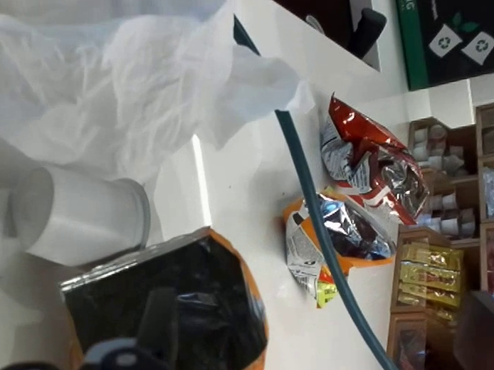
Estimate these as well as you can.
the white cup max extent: 2.4 inches
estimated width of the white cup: 1.6 inches
